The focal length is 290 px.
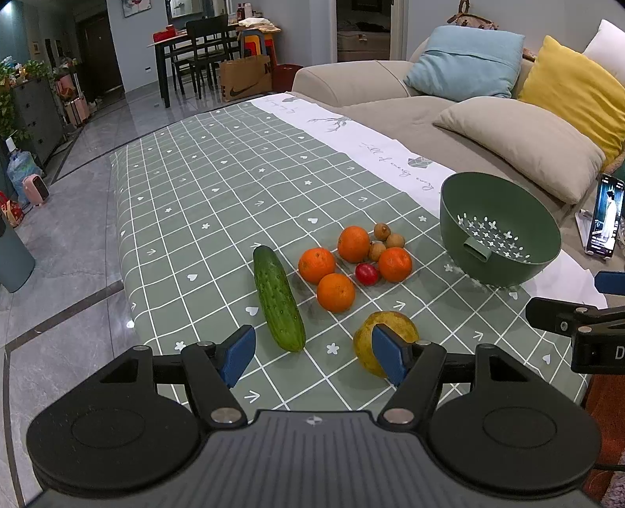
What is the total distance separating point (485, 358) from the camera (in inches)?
3.11

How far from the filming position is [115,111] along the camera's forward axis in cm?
290.9

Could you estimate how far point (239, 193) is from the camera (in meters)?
0.512

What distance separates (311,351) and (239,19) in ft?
11.487

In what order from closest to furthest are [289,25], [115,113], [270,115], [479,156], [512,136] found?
1. [512,136]
2. [479,156]
3. [270,115]
4. [289,25]
5. [115,113]

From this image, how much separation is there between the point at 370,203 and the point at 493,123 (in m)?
0.436

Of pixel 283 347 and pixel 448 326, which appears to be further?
pixel 448 326

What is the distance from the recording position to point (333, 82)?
2.988 ft

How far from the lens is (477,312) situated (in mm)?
323

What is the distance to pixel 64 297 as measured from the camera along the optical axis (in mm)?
870

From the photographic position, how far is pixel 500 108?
2.012 ft

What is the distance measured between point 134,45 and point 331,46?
327.2 cm

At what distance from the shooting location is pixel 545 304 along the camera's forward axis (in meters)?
0.129

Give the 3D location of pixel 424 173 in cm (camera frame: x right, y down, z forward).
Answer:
(22.4, -16.2, 54.5)

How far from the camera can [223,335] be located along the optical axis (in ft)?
1.044

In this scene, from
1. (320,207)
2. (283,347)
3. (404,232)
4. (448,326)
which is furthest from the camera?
(320,207)

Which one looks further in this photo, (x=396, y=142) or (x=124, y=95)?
(x=124, y=95)

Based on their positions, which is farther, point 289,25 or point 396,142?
point 289,25

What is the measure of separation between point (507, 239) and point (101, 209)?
1.721 meters

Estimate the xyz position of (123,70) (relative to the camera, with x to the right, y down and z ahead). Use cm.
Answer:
(-292.3, -286.4, 318.0)

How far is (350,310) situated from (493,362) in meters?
0.260

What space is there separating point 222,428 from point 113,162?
963mm

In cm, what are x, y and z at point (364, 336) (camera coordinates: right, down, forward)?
(4.8, 7.6, 26.1)
